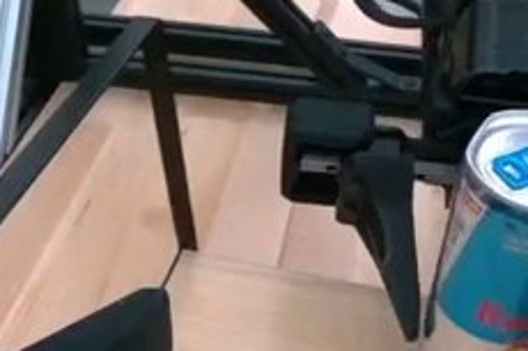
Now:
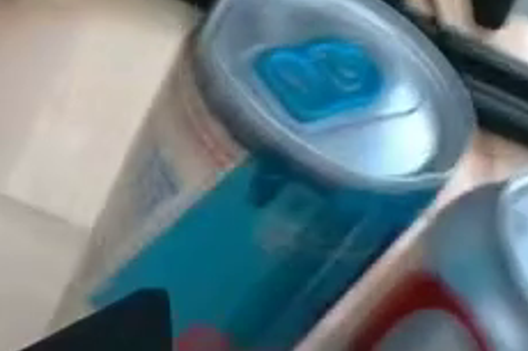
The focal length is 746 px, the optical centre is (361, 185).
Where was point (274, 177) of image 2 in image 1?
[514, 230]
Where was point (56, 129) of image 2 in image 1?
hidden
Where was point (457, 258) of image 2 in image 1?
out of view
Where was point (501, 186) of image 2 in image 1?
out of view
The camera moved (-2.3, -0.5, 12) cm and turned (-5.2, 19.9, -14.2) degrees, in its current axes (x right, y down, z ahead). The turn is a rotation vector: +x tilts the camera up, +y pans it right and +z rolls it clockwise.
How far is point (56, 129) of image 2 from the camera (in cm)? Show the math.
Same point in image 1: hidden, so can't triangulate
Estimated depth ≈ 31.7 cm
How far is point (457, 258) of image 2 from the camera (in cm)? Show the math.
Same point in image 1: out of view, so can't triangulate
Estimated depth ≈ 14.5 cm
